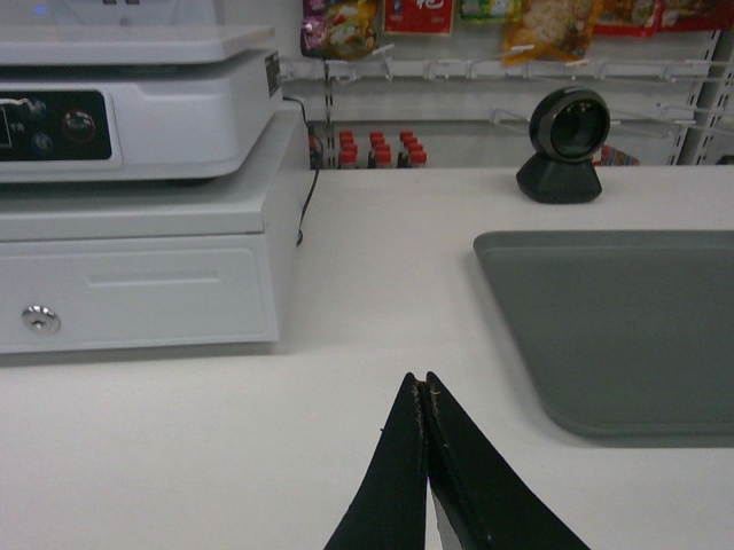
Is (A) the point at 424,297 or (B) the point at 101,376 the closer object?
(B) the point at 101,376

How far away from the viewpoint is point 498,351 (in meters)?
0.333

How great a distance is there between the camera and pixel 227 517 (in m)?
0.223

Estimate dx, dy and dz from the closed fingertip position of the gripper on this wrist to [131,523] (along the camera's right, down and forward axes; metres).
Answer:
(-0.125, 0.094, 0.121)

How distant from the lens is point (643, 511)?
0.225 meters

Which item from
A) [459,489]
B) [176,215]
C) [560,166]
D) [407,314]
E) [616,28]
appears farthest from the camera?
[616,28]

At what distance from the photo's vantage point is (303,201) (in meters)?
0.542

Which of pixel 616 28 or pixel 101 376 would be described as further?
pixel 616 28

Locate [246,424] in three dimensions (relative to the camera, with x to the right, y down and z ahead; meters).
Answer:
(-0.076, 0.084, 0.274)

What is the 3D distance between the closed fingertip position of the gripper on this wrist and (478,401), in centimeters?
20.4

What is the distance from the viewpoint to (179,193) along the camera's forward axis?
290 mm

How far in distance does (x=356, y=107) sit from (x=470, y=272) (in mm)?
810

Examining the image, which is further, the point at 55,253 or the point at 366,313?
the point at 366,313

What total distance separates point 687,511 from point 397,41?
41.59 inches

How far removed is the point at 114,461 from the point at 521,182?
555 mm

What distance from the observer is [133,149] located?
0.825ft

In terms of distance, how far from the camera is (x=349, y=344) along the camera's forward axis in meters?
0.341

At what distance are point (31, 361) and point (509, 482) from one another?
36.0 centimetres

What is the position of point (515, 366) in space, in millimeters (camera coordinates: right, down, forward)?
(98, 58, 318)

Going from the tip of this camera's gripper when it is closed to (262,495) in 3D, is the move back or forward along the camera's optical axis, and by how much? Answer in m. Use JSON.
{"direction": "forward", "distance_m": 0.133}

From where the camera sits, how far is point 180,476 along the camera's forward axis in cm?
24.4

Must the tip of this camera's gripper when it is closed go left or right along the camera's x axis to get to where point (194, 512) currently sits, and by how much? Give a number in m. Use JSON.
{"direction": "left", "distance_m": 0.096}

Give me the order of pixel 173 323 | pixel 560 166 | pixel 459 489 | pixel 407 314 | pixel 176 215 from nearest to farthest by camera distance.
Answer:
1. pixel 459 489
2. pixel 176 215
3. pixel 173 323
4. pixel 407 314
5. pixel 560 166

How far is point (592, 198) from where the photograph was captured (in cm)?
59.6

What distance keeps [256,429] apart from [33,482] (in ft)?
0.375

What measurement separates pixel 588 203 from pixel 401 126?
0.652 m

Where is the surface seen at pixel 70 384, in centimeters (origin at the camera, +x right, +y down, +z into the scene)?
(-19.8, 6.7, 30.1)
